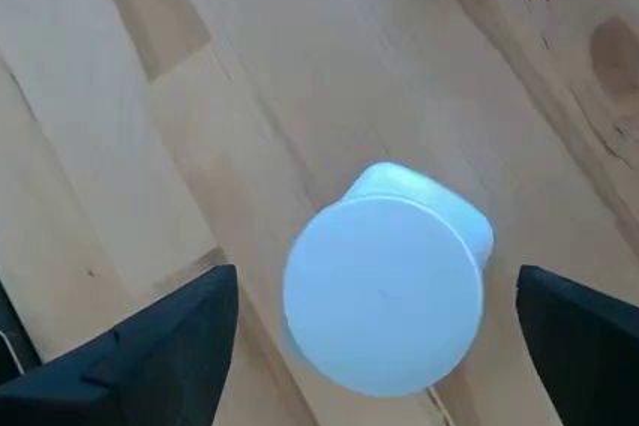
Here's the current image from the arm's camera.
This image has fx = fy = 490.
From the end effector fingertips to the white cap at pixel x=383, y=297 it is 16 mm.
